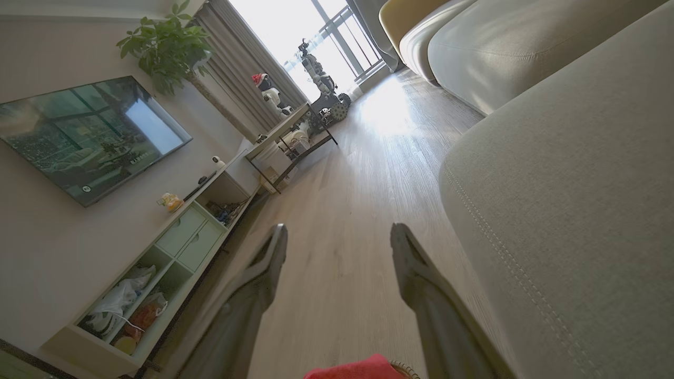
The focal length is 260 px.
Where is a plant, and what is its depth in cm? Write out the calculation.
Position in the image: (163, 47)
Opposite edges: (139, 67), (202, 28)
Size in the image = sqrt((202 - 139)^2 + (67 - 28)^2) = 74 px
Real size ≈ 74.5 cm
Depth = focal length * real size / size in the image = 260 * 74.5 / 74 = 261.8 cm
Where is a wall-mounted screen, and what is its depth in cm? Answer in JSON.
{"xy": [90, 131], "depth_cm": 183.4}
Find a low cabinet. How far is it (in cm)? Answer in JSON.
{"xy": [174, 247], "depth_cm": 158.6}
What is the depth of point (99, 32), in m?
2.438
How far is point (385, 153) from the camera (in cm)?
150.7
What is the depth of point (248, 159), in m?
2.264
